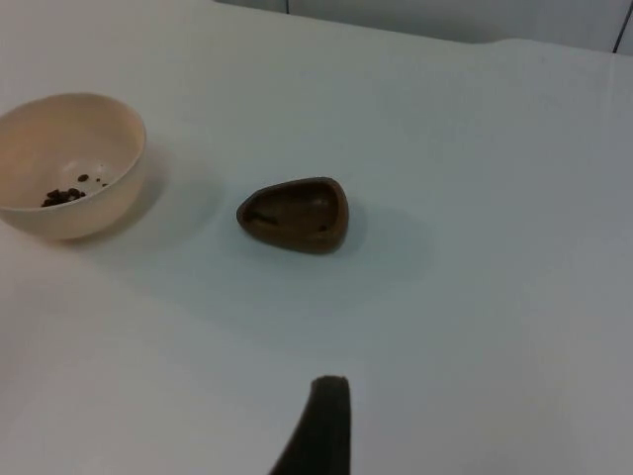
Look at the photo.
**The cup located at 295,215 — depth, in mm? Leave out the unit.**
522

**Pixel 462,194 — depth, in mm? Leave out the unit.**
542

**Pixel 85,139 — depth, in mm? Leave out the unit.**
559

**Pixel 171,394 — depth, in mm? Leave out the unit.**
421

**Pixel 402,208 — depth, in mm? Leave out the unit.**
533

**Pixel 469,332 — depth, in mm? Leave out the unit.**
447

